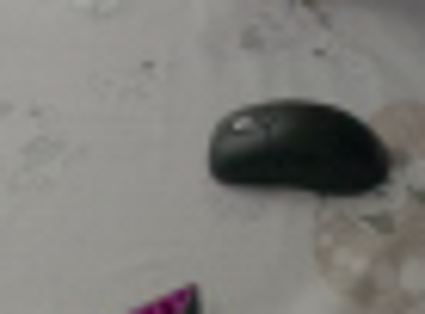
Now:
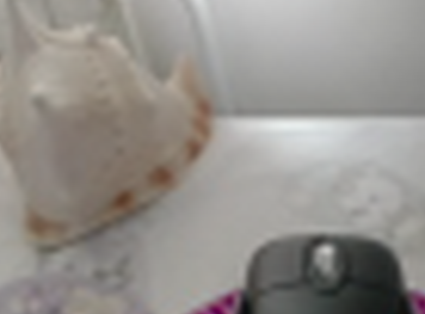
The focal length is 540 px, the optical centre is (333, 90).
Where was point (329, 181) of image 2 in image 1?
out of view
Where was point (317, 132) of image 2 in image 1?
out of view
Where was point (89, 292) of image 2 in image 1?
out of view
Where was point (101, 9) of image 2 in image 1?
out of view
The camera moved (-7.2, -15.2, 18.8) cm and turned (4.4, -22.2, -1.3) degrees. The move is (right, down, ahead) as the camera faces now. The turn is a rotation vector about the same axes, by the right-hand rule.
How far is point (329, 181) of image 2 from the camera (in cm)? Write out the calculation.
Same point in image 1: out of view, so can't triangulate
Depth ≈ 44.2 cm
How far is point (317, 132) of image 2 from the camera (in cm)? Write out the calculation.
Same point in image 1: out of view, so can't triangulate
Depth ≈ 49.9 cm
